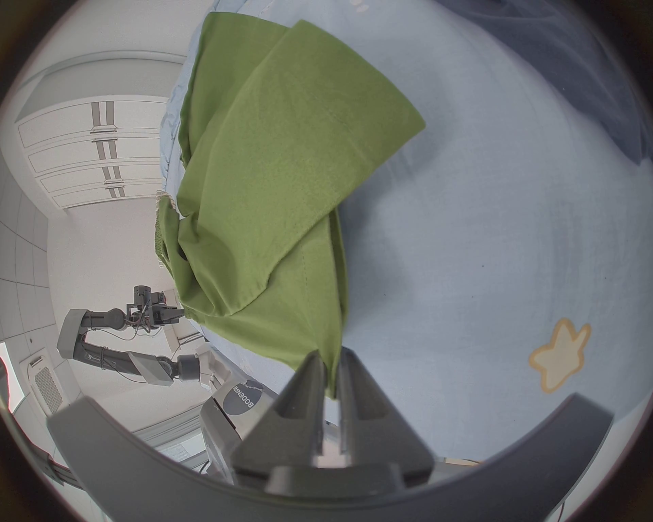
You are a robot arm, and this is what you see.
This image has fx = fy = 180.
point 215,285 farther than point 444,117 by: 11 cm
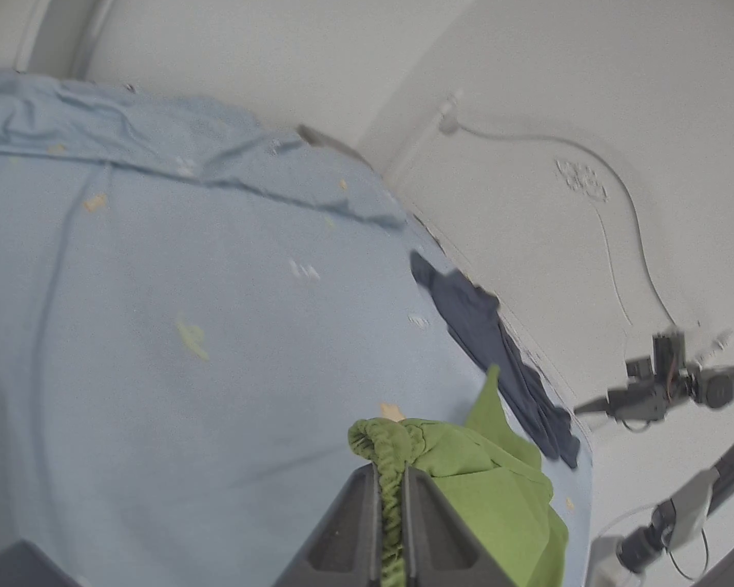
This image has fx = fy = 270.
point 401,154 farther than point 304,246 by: 83 cm
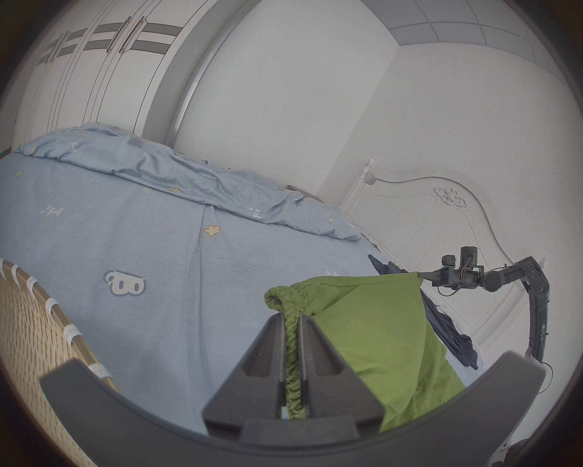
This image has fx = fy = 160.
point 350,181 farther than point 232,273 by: 118 cm
